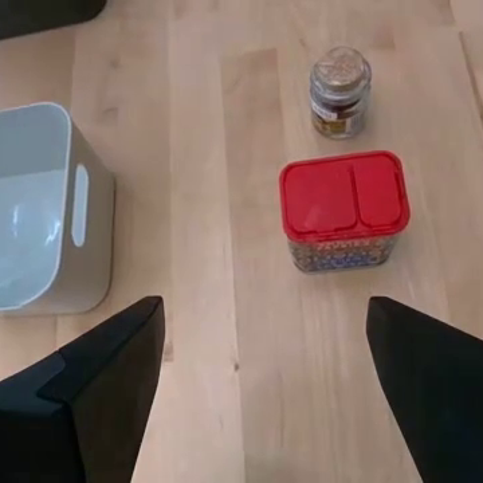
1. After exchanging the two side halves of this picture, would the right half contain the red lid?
No.
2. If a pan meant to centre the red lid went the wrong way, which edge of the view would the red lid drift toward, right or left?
Right.
